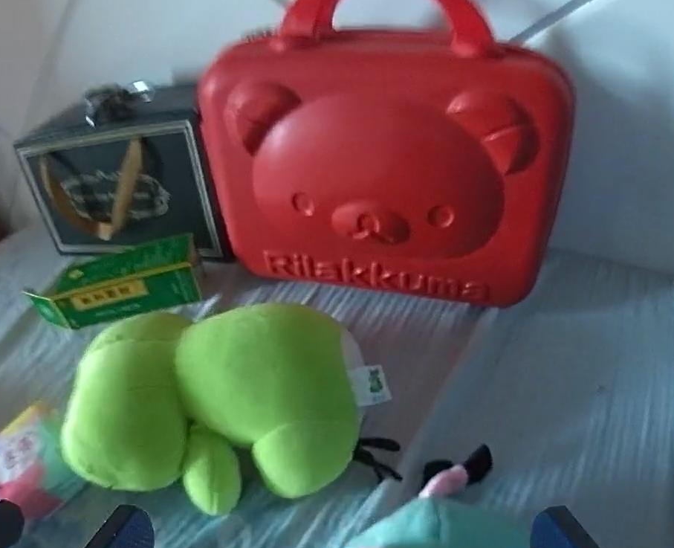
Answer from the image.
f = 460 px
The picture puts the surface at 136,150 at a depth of forty-one centimetres.
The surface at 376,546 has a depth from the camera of eighteen centimetres.
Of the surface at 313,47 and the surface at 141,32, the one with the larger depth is the surface at 141,32.
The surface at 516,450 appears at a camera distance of thirty centimetres.
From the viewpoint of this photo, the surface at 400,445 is thirty-one centimetres away.
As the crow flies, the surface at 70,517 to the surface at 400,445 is twenty-six centimetres.
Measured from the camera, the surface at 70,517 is twenty-seven centimetres away.
